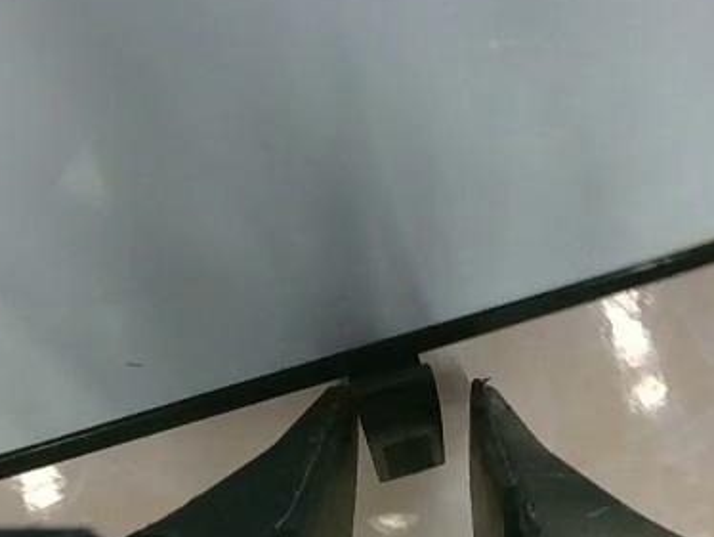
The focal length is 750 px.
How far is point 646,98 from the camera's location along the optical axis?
0.479ft

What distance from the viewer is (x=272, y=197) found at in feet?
0.475

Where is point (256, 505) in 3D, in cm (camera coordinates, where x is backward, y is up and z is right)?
(-8.6, -2.8, -1.2)

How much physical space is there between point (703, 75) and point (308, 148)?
0.262ft

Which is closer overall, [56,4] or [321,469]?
[321,469]

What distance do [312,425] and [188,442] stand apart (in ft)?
0.143

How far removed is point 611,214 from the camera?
0.149 m

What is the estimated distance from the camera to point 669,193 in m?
0.149

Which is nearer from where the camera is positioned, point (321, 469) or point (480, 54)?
point (321, 469)

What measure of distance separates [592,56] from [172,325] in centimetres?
9.7

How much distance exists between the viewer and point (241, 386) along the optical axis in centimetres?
15.0

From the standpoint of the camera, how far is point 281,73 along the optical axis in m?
0.142

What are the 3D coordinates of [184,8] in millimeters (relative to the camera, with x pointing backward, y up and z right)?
(-139, 47, -31)

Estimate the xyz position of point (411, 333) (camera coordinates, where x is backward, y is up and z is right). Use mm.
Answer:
(-150, -13, 11)

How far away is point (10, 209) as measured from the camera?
14.2cm

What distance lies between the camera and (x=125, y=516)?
0.152 meters

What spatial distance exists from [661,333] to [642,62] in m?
0.055

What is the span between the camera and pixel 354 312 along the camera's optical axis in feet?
0.488

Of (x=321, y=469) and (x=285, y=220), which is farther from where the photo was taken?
(x=285, y=220)

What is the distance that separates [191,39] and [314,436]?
3.01 inches

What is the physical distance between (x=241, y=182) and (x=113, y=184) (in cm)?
2.3
